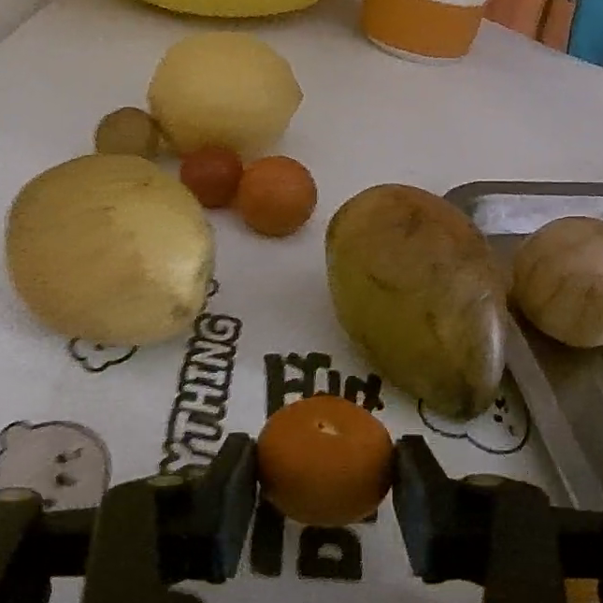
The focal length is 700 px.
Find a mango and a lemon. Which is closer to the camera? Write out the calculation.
Mango: pixel (417, 295), depth: about 18.7 cm
Lemon: pixel (225, 94), depth: about 25.9 cm
Comparison: 18.7 < 25.9
Closer to the camera: mango
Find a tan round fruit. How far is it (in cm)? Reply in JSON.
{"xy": [578, 281], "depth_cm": 22.5}
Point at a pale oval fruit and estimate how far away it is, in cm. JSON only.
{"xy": [110, 249], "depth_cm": 17.1}
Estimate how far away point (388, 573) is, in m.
0.163
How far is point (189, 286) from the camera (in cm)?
18.0
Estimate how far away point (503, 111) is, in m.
0.392
